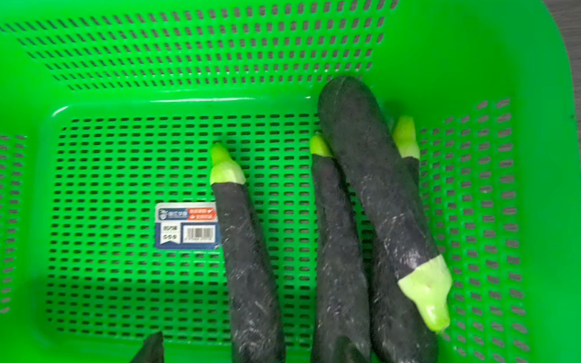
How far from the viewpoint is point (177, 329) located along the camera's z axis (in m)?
0.217

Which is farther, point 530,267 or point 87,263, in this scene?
point 87,263

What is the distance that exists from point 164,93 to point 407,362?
9.62 inches

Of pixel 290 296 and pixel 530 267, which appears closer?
pixel 530 267

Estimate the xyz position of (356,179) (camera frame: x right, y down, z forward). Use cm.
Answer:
(4.0, -0.1, 19.5)

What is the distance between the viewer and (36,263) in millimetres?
219

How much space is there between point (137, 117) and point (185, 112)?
4.3 centimetres

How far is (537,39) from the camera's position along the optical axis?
0.147 m

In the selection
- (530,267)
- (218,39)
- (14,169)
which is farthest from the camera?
(14,169)

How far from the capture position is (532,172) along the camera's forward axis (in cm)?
14.8

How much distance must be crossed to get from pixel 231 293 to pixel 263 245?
0.119ft

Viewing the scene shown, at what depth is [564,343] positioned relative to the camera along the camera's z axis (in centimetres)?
13.8

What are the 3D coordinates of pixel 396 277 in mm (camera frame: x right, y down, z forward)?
(64, 56, 194)

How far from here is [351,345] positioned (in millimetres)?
90

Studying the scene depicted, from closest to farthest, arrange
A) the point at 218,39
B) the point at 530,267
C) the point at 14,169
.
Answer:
the point at 530,267
the point at 218,39
the point at 14,169

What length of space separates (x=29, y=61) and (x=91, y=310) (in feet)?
0.598

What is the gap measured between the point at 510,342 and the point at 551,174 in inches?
3.09

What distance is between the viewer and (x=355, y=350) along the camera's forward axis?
8.8 centimetres

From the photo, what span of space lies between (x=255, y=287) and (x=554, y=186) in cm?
15.6

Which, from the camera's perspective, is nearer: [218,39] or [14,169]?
[218,39]

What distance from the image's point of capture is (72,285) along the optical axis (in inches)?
8.63

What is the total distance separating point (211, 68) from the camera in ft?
0.686

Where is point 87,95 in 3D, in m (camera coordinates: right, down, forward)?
(-0.173, -0.068, 0.229)
